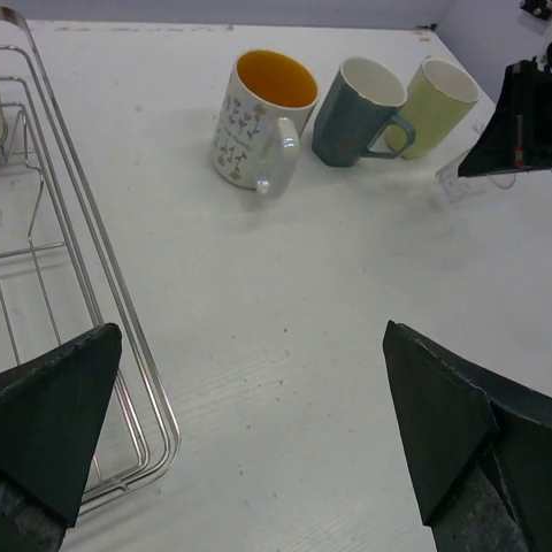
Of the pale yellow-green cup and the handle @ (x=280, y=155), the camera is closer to the handle.
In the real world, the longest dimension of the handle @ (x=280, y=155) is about 81 millimeters.
